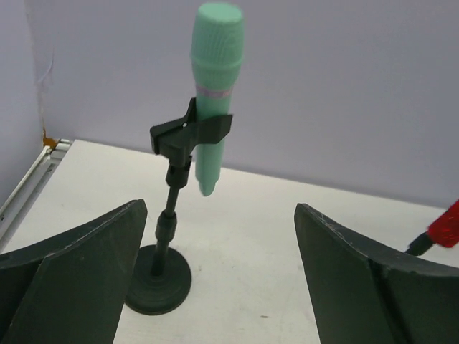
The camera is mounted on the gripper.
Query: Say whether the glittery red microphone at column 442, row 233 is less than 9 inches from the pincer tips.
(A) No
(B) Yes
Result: A
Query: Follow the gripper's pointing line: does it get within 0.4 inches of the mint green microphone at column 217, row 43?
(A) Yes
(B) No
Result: B
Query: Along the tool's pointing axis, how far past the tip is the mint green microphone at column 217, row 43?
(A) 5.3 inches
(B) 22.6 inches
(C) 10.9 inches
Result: A
